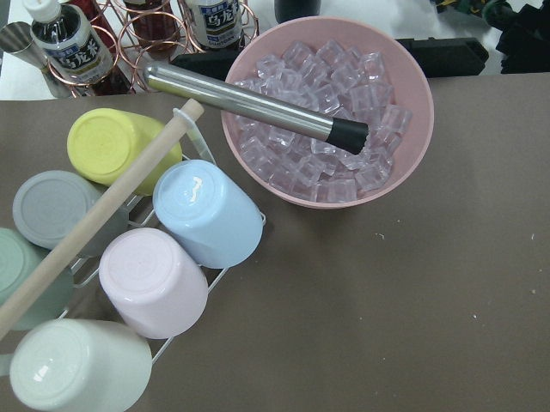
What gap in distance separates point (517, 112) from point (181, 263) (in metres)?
0.434

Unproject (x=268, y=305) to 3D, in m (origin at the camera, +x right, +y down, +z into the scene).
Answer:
(-0.007, 0.103, 0.421)

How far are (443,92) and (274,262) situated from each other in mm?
290

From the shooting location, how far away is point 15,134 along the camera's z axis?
1.550 ft

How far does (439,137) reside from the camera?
18.48 inches

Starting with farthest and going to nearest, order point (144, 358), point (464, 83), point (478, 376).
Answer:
point (464, 83) → point (478, 376) → point (144, 358)

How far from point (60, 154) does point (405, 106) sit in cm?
39.0

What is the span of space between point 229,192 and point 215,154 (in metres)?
0.189

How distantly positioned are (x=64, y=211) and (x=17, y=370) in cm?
10.8

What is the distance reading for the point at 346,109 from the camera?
0.418 metres

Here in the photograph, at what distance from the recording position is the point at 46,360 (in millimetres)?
257

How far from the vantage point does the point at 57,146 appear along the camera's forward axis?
1.538 ft

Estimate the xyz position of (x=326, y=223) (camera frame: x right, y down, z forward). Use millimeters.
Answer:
(57, 17, 444)

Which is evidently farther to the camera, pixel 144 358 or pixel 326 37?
pixel 326 37

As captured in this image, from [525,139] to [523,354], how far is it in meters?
0.243

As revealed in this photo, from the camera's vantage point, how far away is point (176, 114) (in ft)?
0.938

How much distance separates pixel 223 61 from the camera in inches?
17.82

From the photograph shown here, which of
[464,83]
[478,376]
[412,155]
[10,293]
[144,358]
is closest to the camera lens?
[10,293]

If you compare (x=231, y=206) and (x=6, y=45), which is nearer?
(x=231, y=206)

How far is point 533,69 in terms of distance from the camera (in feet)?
1.783

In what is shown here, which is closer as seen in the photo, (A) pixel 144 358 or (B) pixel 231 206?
(B) pixel 231 206

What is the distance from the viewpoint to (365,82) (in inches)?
16.57

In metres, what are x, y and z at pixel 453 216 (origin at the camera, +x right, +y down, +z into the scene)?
(0.198, 0.009, 0.445)
